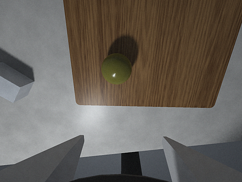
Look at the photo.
### In the gripper's frame, what is the left/right and up/down move toward the block at <13, 84>? [inches] Answer in JSON. Positive means left and down.
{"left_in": 9.1, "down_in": -0.1}

### Measure the sideways offset of the ball at <116, 68> from the jaws. [inches] Answer in JSON. Positive means left.
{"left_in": 0.5}

### Up-down offset from the TCP line to the ball at <116, 68>, per the wrist camera? [inches] Answer in JSON. Use signs: + is down.
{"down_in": -1.4}

### Forward distance along the gripper's axis, fingertips to the ball at <116, 68>? [inches] Answer in JSON.
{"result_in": 5.6}

### Along the direction of approach, how far does the block at <13, 84> lie ahead of the tips? [inches] Answer in JSON.
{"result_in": 6.3}

